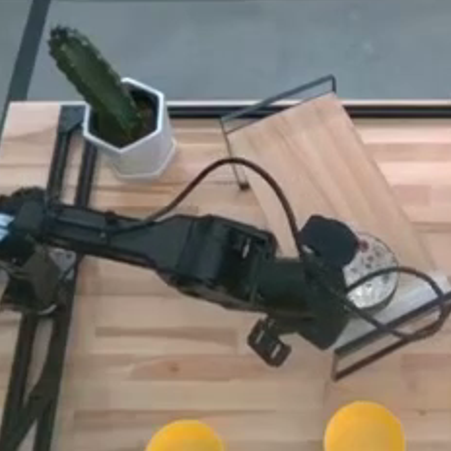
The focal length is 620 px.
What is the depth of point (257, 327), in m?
0.740
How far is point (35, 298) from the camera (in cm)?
89.6
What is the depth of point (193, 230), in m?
0.591
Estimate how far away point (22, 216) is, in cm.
62.1
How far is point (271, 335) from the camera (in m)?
0.726
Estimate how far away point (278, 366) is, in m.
0.725
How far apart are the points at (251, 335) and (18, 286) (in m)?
0.373
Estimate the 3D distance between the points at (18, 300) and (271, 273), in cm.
50.3
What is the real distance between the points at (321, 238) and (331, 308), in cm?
12.7
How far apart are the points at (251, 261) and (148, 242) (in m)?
0.101
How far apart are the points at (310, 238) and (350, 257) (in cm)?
5.3
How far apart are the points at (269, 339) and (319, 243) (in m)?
0.128
